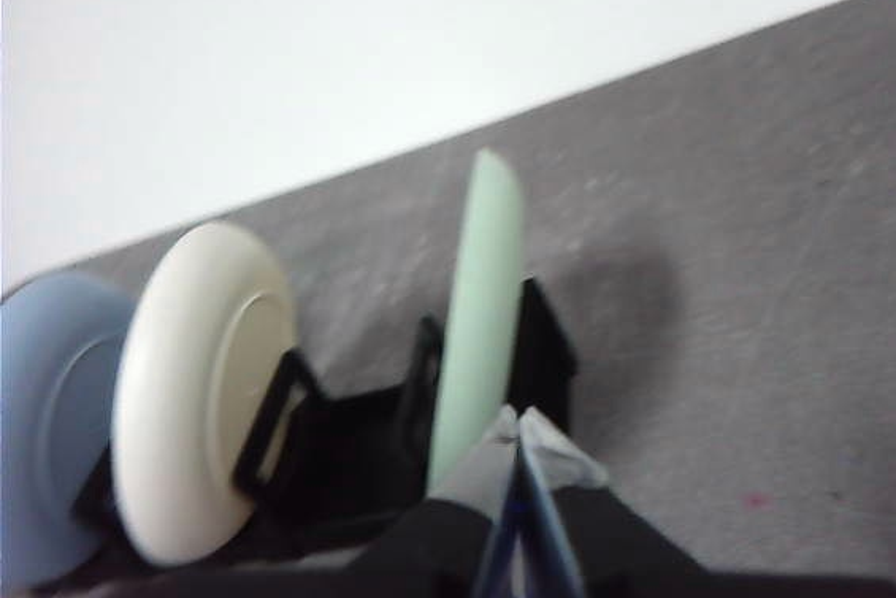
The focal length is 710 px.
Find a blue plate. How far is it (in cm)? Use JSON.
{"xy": [65, 324], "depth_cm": 43.4}
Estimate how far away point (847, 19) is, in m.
0.657
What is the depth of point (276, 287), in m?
0.446
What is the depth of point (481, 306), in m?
0.292
